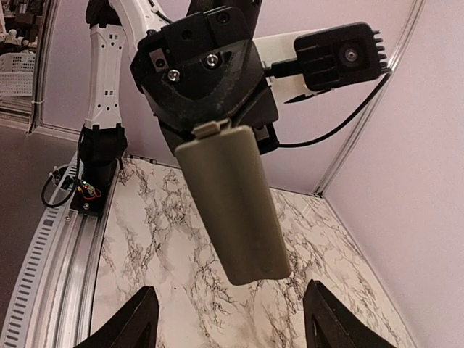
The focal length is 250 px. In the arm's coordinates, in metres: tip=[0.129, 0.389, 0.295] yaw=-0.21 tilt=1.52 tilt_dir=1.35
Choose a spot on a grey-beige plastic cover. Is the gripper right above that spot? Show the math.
Grey-beige plastic cover: pixel (221, 166)
Spot straight below the gripper: (231, 297)
Error right in the picture ≈ -0.025 m
Error up in the picture ≈ 0.005 m
Picture right, in the arm's axes = (cos(yaw), sin(yaw)) = (cos(-0.21), sin(-0.21)) = (0.978, -0.208)
Picture up, in the arm's axes = (-sin(yaw), cos(yaw)) = (0.208, 0.978)
Move = error right × picture right + error up × picture up = -0.025 × (0.978, -0.208) + 0.005 × (0.208, 0.978) = (-0.023, 0.010) m
Target = tip + move = (0.129, 0.389) + (-0.023, 0.010) = (0.106, 0.399) m
Length of the move = √((-0.023)² + 0.010²) = 0.025 m
Lined up (within 0.02 m)? 0.025 ≥ 0.02, so no
